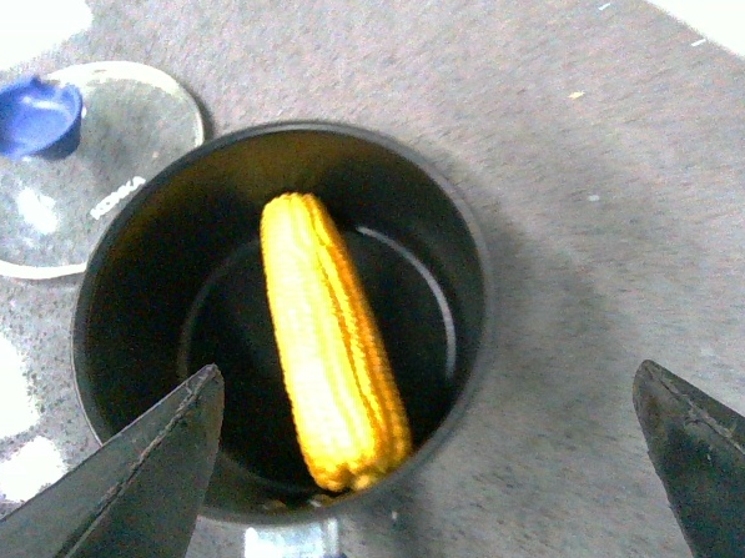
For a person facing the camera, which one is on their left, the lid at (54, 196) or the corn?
the corn
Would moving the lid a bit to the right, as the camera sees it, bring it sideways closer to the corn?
yes
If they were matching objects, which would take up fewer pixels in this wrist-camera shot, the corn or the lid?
the lid
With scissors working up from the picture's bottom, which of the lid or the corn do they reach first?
the corn
